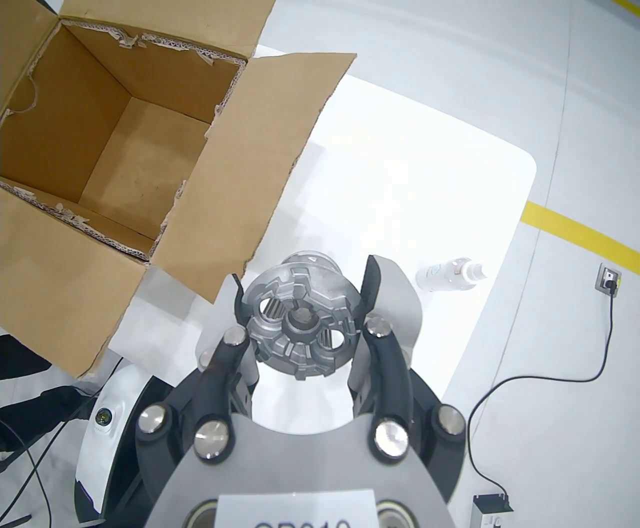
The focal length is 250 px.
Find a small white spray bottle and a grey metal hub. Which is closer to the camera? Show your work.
Small white spray bottle: at (450, 274), depth ≈ 28.4 cm
Grey metal hub: at (300, 320), depth ≈ 11.7 cm
Comparison: 11.7 < 28.4
Answer: grey metal hub
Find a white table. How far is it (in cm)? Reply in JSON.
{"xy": [400, 175], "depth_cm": 38.4}
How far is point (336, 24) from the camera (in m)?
1.102
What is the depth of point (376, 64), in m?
1.069
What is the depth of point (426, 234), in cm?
37.6
